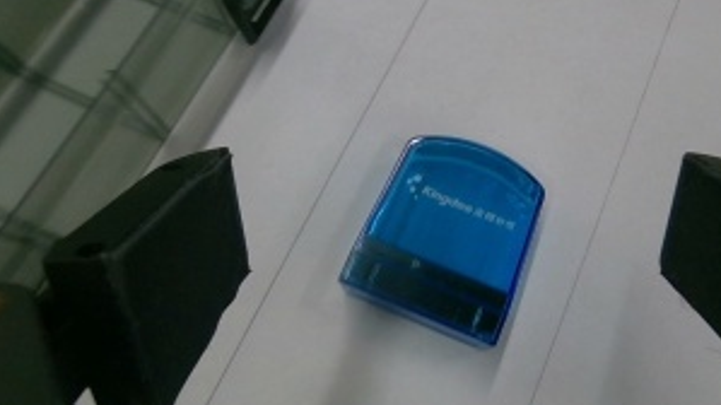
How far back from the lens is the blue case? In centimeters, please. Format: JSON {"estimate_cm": 16.1}
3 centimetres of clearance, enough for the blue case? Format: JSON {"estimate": false}
